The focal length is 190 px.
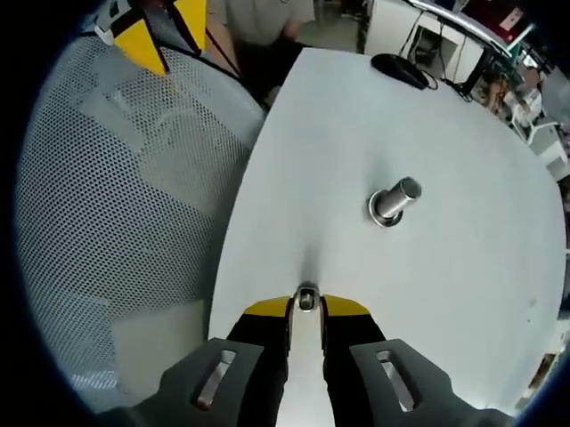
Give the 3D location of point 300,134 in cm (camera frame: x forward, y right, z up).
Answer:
(21.0, 0.3, 9.3)

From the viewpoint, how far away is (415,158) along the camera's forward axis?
19.2 centimetres

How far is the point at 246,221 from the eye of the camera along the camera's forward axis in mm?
185

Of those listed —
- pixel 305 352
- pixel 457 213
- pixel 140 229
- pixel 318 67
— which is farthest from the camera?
pixel 318 67

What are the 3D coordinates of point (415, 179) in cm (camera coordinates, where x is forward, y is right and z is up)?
(18.5, 13.7, 4.0)

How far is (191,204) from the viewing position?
170 mm

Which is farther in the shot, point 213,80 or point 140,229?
point 213,80

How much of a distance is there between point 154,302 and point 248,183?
16.4 centimetres

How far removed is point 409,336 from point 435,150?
232mm

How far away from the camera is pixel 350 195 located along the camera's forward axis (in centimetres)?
18.6

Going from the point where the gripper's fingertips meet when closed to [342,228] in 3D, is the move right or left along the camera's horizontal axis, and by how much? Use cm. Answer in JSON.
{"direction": "right", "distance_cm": 3.2}

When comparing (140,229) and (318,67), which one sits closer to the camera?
(140,229)

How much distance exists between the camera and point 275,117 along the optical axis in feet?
0.722

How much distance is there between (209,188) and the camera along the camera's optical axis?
0.187m

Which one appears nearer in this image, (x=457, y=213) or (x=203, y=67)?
(x=203, y=67)

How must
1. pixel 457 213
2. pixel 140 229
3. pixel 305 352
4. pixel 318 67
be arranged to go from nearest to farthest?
pixel 140 229, pixel 305 352, pixel 457 213, pixel 318 67

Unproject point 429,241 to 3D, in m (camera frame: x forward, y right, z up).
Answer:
(0.166, 0.143, -0.031)

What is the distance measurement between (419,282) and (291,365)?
156 mm

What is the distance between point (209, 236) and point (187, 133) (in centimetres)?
11.3

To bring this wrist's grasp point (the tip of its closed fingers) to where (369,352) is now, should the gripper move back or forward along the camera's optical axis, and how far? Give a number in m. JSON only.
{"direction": "back", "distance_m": 0.077}

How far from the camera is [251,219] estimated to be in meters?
0.186

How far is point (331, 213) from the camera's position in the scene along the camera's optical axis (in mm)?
182

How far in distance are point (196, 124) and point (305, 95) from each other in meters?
0.155

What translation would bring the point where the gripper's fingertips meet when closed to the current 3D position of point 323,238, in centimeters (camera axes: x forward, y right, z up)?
(4.8, 1.3, 3.1)

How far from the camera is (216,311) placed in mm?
162

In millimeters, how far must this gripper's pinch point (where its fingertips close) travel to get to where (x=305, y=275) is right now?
41

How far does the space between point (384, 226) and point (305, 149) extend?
0.388 feet
